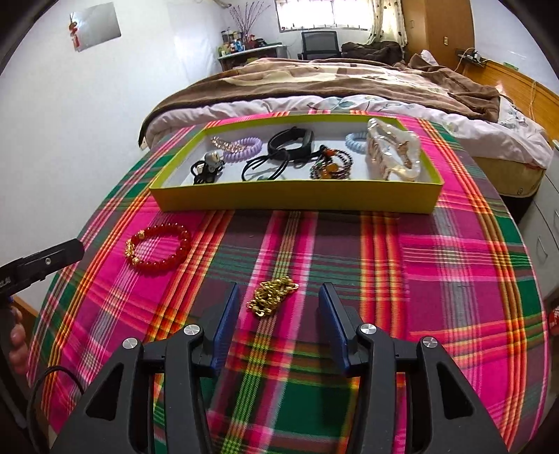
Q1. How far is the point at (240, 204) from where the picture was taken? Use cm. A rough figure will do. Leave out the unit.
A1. 19

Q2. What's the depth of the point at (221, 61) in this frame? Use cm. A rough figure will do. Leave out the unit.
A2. 189

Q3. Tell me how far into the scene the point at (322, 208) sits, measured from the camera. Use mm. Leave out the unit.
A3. 177

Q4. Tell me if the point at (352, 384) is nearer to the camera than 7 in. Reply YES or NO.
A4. YES

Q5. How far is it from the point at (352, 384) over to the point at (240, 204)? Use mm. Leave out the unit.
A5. 164

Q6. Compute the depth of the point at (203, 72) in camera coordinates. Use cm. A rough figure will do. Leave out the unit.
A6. 170

